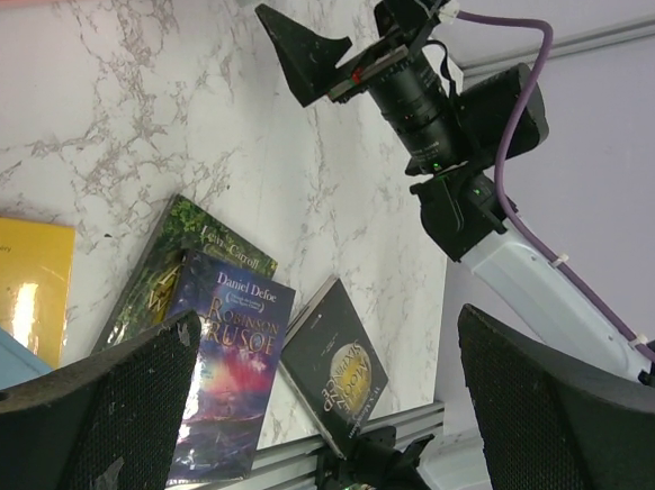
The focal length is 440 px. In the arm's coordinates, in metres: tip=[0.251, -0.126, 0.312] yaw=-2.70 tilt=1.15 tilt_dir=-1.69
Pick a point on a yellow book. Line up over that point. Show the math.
Yellow book: at (18, 260)
Where the gripper would land: (40, 288)
Offset right in the picture ≈ -0.014 m
Offset up in the picture ≈ 0.021 m
Picture right, in the arm's axes = (cos(yaw), sin(yaw)) = (cos(-2.70), sin(-2.70)) = (-0.904, -0.427)
Picture up, in the arm's axes = (-sin(yaw), cos(yaw)) = (0.427, -0.904)
Move = offset right × picture right + offset up × picture up = -0.014 × (-0.904, -0.427) + 0.021 × (0.427, -0.904) = (0.022, -0.013) m
New position = tip + move = (0.251, -0.126) + (0.022, -0.013) = (0.273, -0.139) m
Length of the move = √(0.022² + (-0.013)²) = 0.026 m
Lined up already (within 0.02 m)? 0.026 ≥ 0.02, so no
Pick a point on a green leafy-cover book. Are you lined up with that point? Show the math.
Green leafy-cover book: at (186, 226)
Where the gripper would land: (40, 288)
Offset right in the picture ≈ 0.125 m
Offset up in the picture ≈ 0.055 m
Picture right, in the arm's axes = (cos(yaw), sin(yaw)) = (cos(-2.70), sin(-2.70)) = (-0.904, -0.427)
Picture up, in the arm's axes = (-sin(yaw), cos(yaw)) = (0.427, -0.904)
Move = offset right × picture right + offset up × picture up = 0.125 × (-0.904, -0.427) + 0.055 × (0.427, -0.904) = (-0.090, -0.103) m
New position = tip + move = (0.251, -0.126) + (-0.090, -0.103) = (0.161, -0.229) m
Length of the move = √((-0.090)² + (-0.103)²) = 0.137 m
Lined up (within 0.02 m)? 0.137 ≥ 0.02, so no
